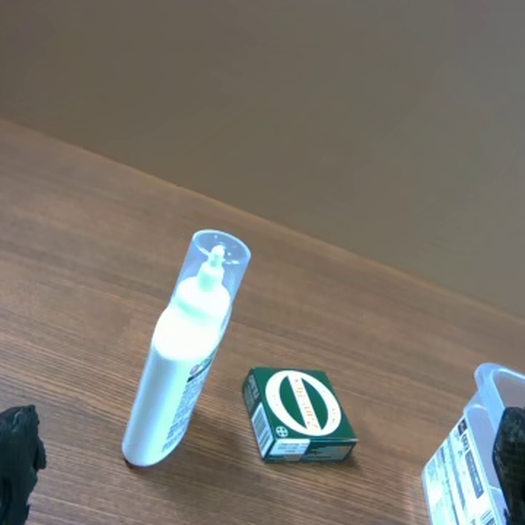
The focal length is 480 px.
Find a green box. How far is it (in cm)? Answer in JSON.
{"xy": [304, 432], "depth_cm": 30.4}
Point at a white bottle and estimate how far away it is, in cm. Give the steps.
Position in the image: (197, 314)
Edge pixels: (152, 338), (211, 361)
Span in pixels = √((211 − 152)² + (361 − 338)²) = 63 px
Physical span ≈ 3.2 cm
Depth = focal length × physical span / span in pixels = 480 × 3.2 / 63 = 24.4 cm
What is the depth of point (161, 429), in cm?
25.4
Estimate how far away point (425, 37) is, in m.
0.50
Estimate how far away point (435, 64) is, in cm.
51.3
